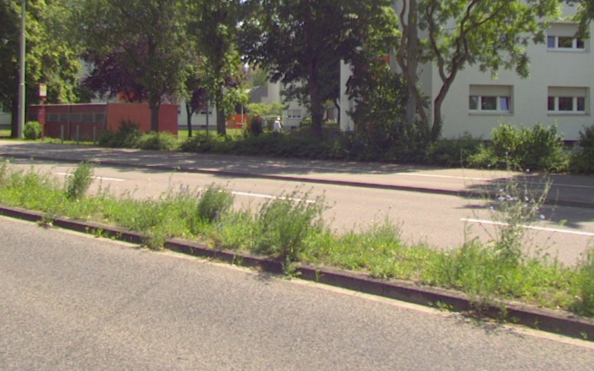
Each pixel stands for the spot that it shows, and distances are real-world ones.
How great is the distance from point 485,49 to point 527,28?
1551 mm

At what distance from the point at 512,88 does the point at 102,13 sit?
18.5 meters

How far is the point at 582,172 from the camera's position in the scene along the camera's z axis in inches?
666

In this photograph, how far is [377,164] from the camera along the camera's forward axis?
785 inches

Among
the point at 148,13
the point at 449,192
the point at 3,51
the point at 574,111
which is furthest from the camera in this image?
the point at 3,51

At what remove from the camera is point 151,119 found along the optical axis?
33.5 meters

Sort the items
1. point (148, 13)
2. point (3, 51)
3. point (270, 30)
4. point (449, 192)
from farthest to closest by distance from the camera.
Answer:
point (3, 51)
point (148, 13)
point (270, 30)
point (449, 192)

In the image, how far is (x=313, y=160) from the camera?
21742 millimetres

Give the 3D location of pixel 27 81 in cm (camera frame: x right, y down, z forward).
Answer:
(-1812, -685, 4520)

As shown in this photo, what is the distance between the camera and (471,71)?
27409mm

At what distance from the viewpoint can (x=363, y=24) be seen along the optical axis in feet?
72.2

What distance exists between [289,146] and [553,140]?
29.5 ft

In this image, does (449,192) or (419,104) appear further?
(419,104)

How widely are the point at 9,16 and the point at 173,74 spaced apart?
61.9ft

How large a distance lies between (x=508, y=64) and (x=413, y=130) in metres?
9.74

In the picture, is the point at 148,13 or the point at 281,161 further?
the point at 148,13

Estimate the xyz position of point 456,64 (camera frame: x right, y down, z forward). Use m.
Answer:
(5.74, -4.21, 23.89)

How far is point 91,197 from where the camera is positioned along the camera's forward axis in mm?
10079

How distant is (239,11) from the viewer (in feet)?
89.9

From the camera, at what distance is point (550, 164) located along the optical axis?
57.2ft

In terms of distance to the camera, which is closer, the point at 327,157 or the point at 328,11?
the point at 327,157

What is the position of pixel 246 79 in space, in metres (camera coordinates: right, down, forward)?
(-4.36, -8.90, 58.17)

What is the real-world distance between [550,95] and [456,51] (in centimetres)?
716
